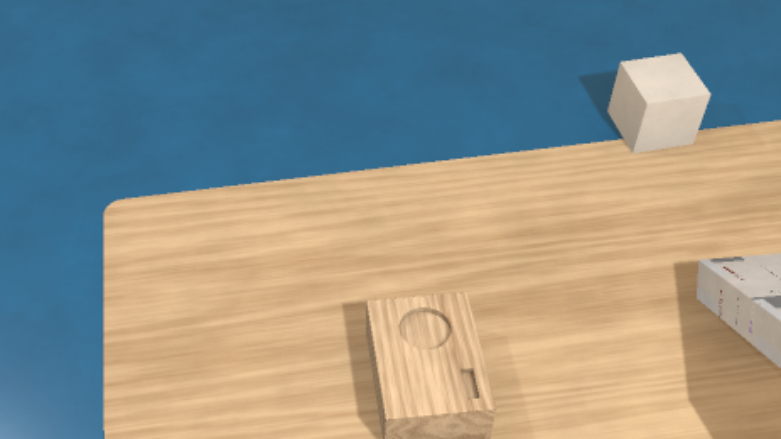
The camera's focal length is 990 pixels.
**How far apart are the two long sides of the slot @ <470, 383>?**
approx. 8 millimetres

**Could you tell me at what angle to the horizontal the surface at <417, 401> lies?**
approx. 0 deg

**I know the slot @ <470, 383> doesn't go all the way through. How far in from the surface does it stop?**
approx. 6 millimetres

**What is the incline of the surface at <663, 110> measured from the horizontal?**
approx. 89 deg

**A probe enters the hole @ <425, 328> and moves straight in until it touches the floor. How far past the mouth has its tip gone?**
approx. 6 millimetres

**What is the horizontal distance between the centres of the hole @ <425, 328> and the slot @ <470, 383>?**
approx. 51 millimetres

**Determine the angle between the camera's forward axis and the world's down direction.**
approx. 43 deg

